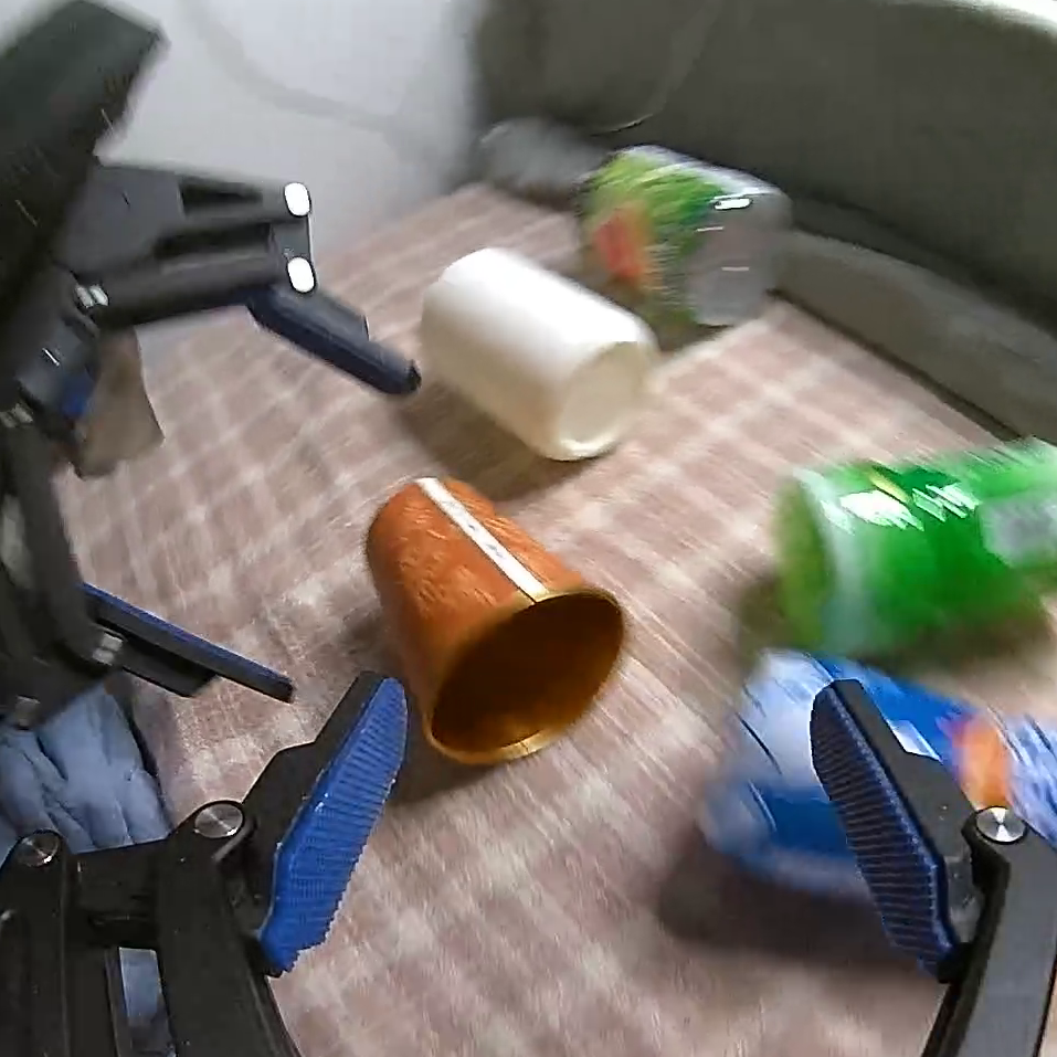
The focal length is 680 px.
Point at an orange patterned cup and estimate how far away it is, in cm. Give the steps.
Pixel: (478, 680)
Edges: (366, 550), (580, 715)
Apparent span = sqrt((580 - 366)**2 + (715 - 550)**2) = 270 px
Real span ~ 9.5 cm
Distance from the camera = focal length * real span / apparent span = 680 * 9.5 / 270 = 23.9 cm
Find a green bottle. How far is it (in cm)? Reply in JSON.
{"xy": [889, 556], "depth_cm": 19.8}
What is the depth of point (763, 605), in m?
0.260
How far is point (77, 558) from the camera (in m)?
0.307
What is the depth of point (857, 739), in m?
0.098
